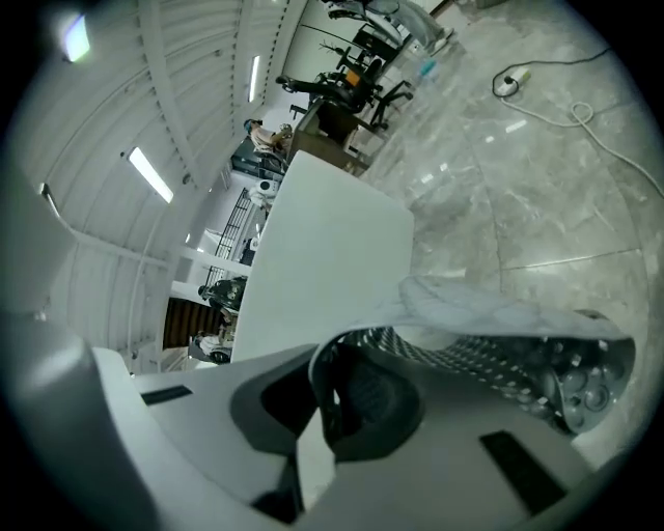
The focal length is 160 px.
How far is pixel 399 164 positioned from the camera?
2.976ft

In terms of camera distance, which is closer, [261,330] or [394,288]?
[261,330]

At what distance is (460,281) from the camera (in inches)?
16.40

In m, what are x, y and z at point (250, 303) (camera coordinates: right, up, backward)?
(-0.220, -0.101, -0.370)

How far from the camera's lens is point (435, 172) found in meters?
0.610

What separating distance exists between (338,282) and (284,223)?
0.242 m

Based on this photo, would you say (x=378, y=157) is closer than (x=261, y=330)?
No

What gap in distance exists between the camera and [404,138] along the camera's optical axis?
924mm

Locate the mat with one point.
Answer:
[488, 348]

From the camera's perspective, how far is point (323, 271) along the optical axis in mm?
466

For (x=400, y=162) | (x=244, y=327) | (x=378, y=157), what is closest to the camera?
(x=244, y=327)

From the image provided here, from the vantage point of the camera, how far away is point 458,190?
48.5 centimetres

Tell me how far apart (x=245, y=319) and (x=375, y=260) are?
45.5cm

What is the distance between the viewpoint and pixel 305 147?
124.8 cm

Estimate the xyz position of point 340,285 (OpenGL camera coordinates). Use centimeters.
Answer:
(1.8, -6.7, -48.6)

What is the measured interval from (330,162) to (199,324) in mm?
4666

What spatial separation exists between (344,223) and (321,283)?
0.722ft

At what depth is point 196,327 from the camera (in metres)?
3.084
